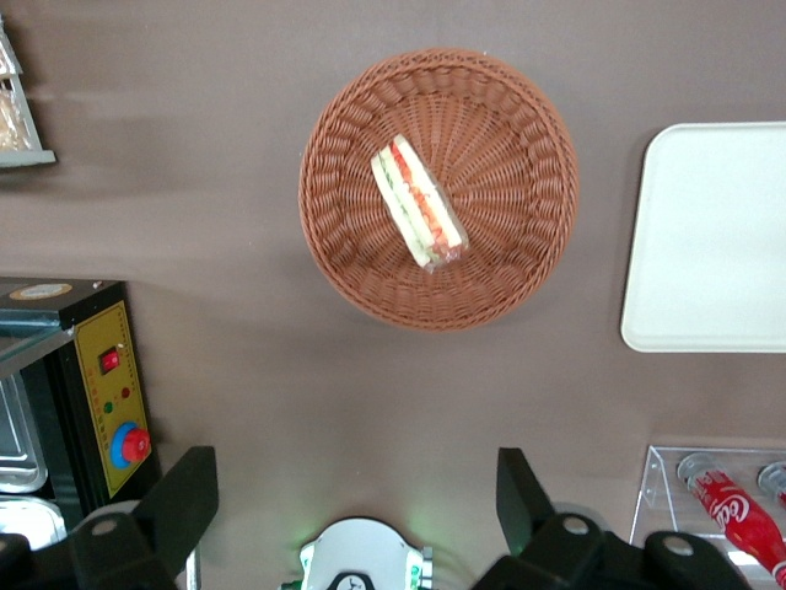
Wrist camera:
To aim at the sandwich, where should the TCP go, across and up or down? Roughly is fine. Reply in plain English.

Lining the jaws up with the sandwich requires a translation of 36 millimeters right and 96 millimeters up.

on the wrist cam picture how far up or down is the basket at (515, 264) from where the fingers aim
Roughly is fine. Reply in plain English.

To line the gripper up with the basket in its own frame, it must move 29 millimeters up.

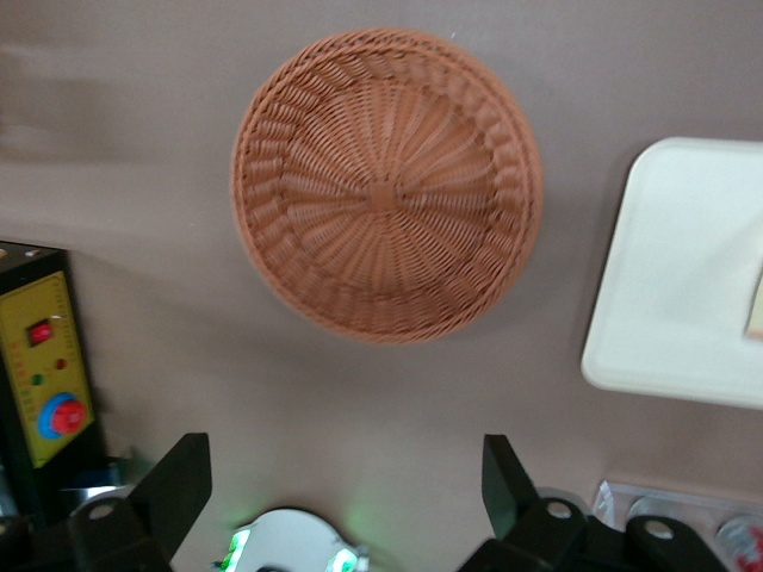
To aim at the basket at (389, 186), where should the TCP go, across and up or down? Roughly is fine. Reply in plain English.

Lining the jaws up with the basket at (389, 186) requires a translation of 18 millimeters right and 107 millimeters up.

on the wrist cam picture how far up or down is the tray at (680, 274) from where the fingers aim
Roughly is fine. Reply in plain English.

To line the gripper up with the tray at (680, 274) in its own frame, it must move 19 millimeters up.

